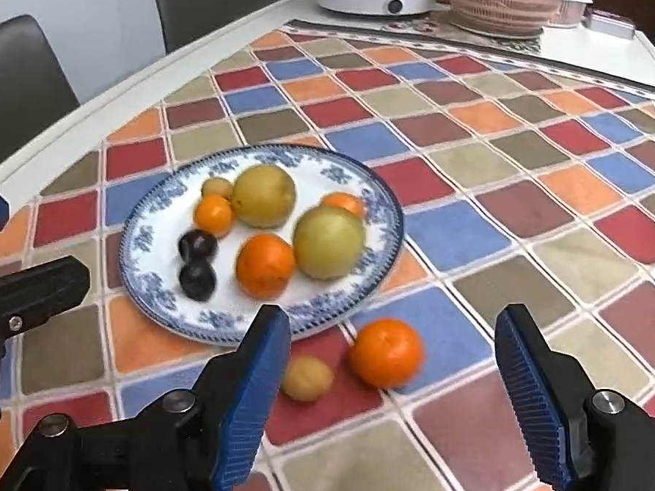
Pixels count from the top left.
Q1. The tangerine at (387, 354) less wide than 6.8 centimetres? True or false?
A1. True

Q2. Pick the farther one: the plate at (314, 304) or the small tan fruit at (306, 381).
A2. The plate

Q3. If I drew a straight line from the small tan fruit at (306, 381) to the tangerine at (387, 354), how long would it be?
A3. 4.6 centimetres

